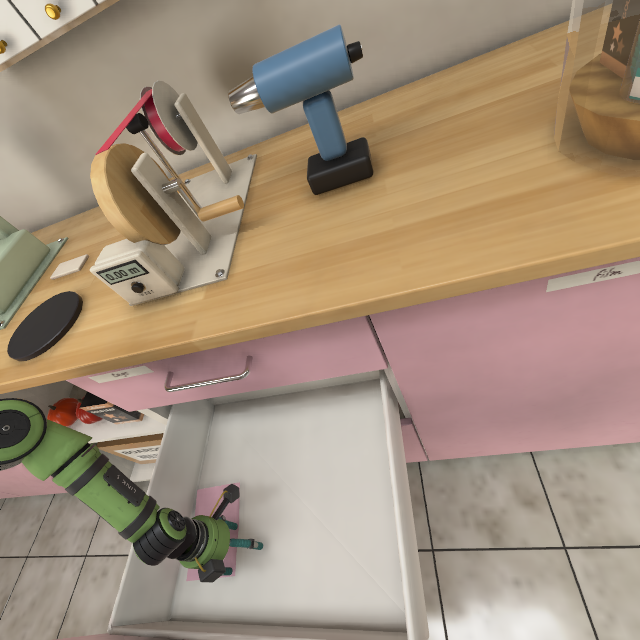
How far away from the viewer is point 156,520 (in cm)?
55.1

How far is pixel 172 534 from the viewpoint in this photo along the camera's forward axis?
0.547 m

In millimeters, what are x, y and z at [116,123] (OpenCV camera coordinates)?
(-486, -469, 822)

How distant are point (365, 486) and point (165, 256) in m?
0.594

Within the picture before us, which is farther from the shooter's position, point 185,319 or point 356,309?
point 185,319

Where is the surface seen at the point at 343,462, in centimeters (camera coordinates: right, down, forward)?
(5.3, 31.9, 77.1)

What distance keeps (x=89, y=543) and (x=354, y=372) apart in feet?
4.914

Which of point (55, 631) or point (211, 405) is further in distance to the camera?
point (55, 631)

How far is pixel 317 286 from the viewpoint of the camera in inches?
18.58

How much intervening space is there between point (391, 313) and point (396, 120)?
0.423m

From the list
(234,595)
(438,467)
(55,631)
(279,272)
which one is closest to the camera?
(279,272)

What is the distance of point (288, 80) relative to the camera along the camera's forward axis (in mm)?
471

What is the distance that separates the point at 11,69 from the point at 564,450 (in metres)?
1.681

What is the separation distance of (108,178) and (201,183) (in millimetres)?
351

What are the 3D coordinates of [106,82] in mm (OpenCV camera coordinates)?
(-468, -520, 755)

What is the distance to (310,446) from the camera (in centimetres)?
82.0

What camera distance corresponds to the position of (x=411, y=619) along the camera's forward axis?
46.7 cm

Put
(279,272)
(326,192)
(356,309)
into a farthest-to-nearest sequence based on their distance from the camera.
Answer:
(326,192) > (279,272) > (356,309)

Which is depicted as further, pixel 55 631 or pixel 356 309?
pixel 55 631

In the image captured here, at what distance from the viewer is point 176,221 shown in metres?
0.557

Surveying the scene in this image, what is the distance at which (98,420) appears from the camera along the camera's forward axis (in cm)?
104.0

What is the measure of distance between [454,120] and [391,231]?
0.277 meters

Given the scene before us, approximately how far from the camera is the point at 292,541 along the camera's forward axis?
713mm
